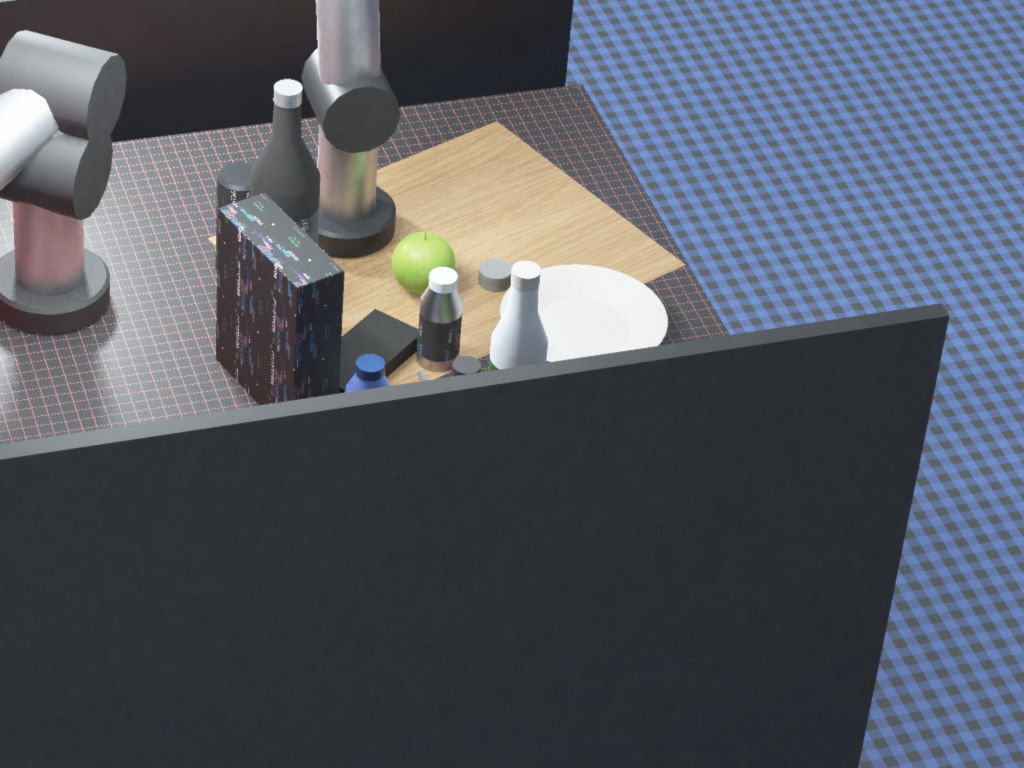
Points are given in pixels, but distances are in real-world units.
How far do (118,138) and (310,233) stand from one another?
519 millimetres

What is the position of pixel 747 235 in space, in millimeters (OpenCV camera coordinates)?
(355, -224, 4754)

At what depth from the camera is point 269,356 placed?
10.993 feet

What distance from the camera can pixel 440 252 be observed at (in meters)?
3.548

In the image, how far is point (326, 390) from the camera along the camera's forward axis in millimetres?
3359

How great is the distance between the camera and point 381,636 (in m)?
3.054

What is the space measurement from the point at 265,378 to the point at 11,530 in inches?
23.74

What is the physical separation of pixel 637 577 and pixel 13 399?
737 mm

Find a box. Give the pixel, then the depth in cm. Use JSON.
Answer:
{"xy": [276, 305], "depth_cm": 329.6}

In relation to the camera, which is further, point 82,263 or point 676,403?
point 82,263

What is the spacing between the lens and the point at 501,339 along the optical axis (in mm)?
3290

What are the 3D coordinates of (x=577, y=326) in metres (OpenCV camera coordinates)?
(0.074, -0.065, 3.552)

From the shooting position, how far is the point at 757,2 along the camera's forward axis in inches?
207.25

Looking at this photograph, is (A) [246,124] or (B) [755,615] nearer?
(B) [755,615]

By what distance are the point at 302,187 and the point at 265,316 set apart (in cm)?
16.3

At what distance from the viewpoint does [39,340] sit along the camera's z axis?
3.472 meters

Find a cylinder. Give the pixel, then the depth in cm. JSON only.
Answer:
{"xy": [495, 274], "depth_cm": 359.0}

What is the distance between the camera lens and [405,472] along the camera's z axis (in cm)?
292.6

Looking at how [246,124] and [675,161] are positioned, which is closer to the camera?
[246,124]
